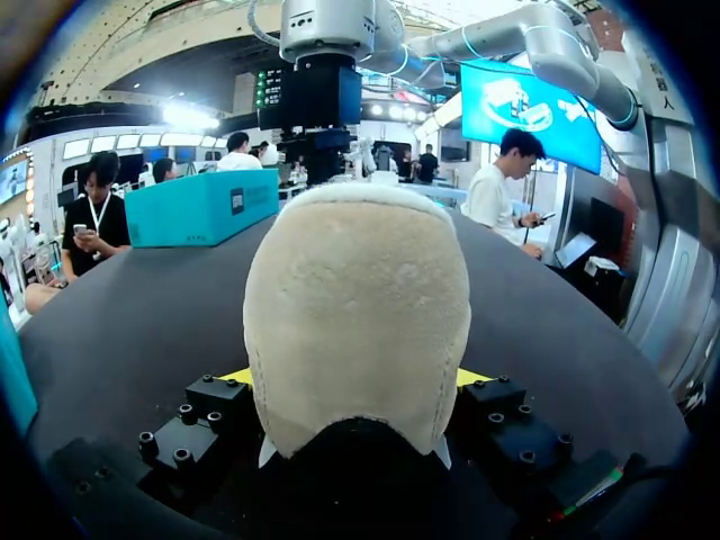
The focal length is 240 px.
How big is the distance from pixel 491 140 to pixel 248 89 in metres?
6.267

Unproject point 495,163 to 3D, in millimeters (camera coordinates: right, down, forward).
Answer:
(736, -597, 1014)

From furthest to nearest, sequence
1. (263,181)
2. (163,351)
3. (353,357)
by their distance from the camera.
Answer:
(263,181) → (163,351) → (353,357)

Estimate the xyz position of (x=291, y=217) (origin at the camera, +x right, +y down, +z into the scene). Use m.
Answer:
(-0.018, -0.016, 0.062)

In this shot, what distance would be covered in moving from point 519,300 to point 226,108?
7231mm

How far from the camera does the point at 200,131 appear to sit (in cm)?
428.0

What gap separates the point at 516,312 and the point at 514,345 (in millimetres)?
67

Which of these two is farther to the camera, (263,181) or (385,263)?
(263,181)

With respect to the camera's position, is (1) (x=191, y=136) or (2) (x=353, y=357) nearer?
(2) (x=353, y=357)

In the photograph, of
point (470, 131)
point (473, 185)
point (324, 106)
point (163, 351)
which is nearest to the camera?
point (163, 351)

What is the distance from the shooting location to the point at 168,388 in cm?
11.3

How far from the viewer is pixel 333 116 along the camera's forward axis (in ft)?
0.616

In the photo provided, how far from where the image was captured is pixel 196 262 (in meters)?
0.317

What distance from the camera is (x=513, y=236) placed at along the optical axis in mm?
1025

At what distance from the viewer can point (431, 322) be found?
0.060 meters

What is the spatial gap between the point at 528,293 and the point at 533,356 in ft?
0.458

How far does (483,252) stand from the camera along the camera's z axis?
41.0 centimetres

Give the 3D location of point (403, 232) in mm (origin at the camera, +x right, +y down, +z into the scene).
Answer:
(12, -11, 59)

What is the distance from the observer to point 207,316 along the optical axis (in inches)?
7.78

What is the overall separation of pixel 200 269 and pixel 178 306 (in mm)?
105

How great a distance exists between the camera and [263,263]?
0.064 meters

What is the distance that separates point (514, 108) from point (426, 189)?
3.771 ft

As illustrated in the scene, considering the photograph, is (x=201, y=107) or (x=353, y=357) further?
(x=201, y=107)
